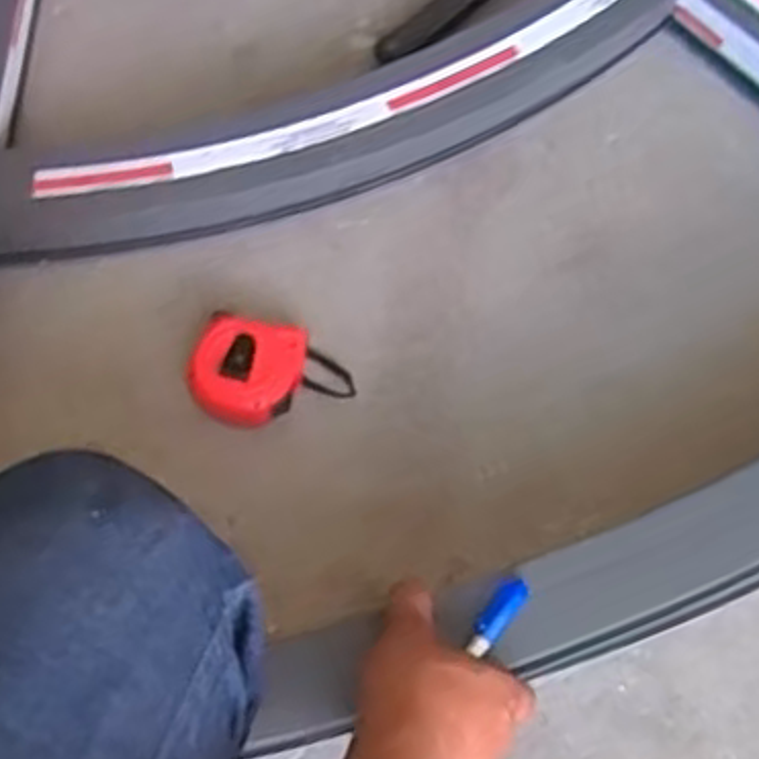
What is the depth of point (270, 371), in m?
0.803
